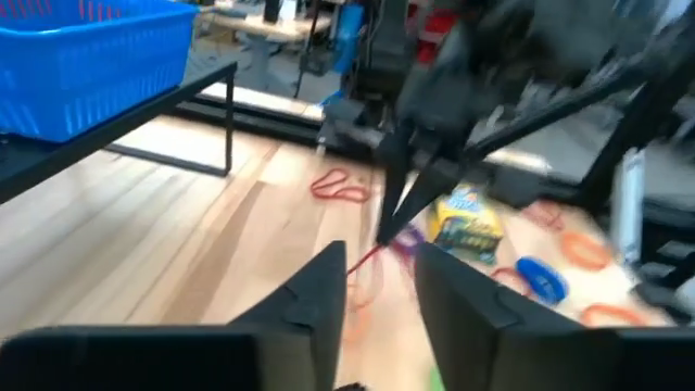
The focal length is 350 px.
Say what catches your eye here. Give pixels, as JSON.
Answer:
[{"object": "band", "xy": [373, 252]}]

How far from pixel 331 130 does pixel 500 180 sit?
322 mm

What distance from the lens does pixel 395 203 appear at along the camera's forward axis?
0.28 metres

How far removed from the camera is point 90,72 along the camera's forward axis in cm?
17.8

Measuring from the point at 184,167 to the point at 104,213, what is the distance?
0.357 feet

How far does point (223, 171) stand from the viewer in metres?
0.43

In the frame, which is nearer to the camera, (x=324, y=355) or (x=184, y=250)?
(x=324, y=355)

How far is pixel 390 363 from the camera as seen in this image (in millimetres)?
265

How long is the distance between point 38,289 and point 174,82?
18.5cm

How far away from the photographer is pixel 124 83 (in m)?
0.21

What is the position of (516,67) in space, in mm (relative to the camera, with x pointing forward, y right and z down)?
(244, 116, -91)

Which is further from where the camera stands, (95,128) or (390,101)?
(390,101)

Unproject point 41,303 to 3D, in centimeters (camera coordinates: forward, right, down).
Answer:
(25.1, -22.3, 7.6)

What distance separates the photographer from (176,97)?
0.27 metres

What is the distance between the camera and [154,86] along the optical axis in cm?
24.0

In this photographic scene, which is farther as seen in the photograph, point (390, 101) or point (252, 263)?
point (390, 101)

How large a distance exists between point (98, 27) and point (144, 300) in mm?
193

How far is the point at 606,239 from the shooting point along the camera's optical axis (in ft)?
1.58
